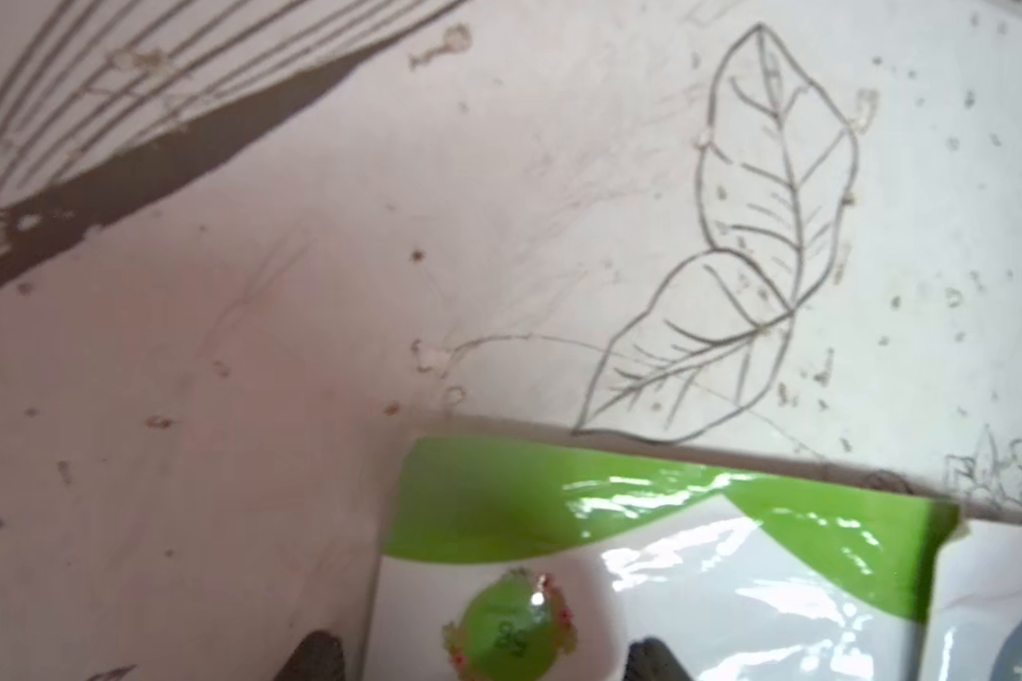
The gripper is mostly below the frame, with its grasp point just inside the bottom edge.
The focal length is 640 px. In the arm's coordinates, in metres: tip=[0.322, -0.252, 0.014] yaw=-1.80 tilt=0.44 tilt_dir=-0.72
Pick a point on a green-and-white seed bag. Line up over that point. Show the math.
Green-and-white seed bag: at (653, 601)
Spot straight below the gripper: (485, 662)
Error right in the picture ≈ 0.027 m
Error up in the picture ≈ 0.006 m
Picture right, in the arm's axes = (cos(yaw), sin(yaw)) = (cos(-1.80), sin(-1.80)) = (-0.227, -0.974)
Picture up, in the arm's axes = (-sin(yaw), cos(yaw)) = (0.974, -0.227)
Move = error right · picture right + error up · picture up = 0.027 · (-0.227, -0.974) + 0.006 · (0.974, -0.227) = (0.000, -0.028) m
Goal = tip + move = (0.322, -0.252) + (0.000, -0.028) = (0.322, -0.280) m
Length of the move = √(0.000² + (-0.028)²) = 0.028 m
Already lined up (within 0.02 m)? 0.028 ≥ 0.02, so no
